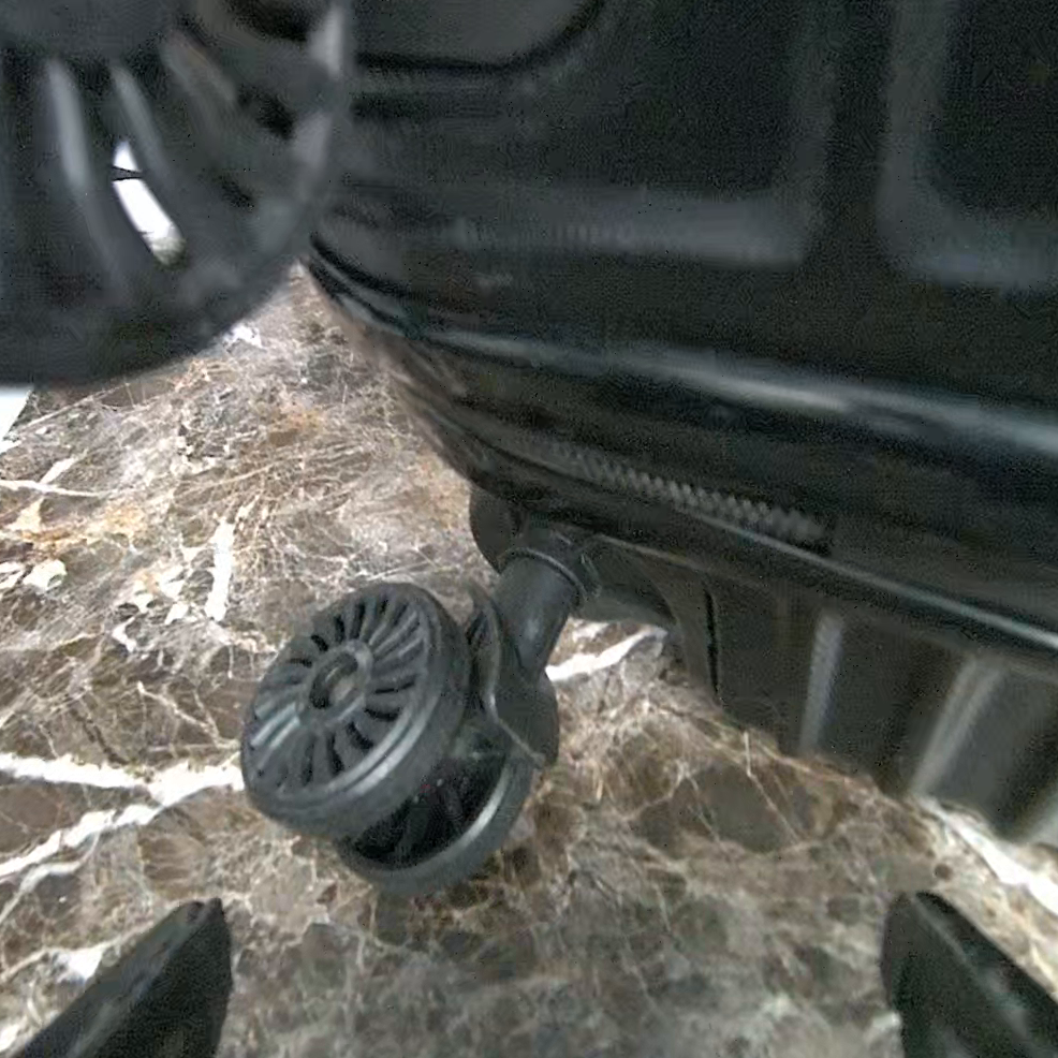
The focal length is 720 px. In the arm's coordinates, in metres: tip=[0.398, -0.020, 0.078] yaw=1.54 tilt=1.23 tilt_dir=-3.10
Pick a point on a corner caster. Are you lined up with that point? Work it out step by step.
Corner caster: at (405, 714)
Going straight down, the gripper lands at: (616, 1029)
Offset right in the picture ≈ -0.030 m
Offset up in the picture ≈ 0.039 m
Picture right, in the arm's axes = (cos(yaw), sin(yaw)) = (cos(1.54), sin(1.54)) = (0.031, 1.000)
Picture up, in the arm's axes = (-sin(yaw), cos(yaw)) = (-1.000, 0.031)
Move = offset right × picture right + offset up × picture up = -0.030 × (0.031, 1.000) + 0.039 × (-1.000, 0.031) = (-0.040, -0.029) m
New position = tip + move = (0.398, -0.020) + (-0.040, -0.029) = (0.358, -0.049) m
Distance to move = √((-0.040)² + (-0.029)²) = 0.049 m
Lined up (within 0.02 m)? 0.049 ≥ 0.02, so no
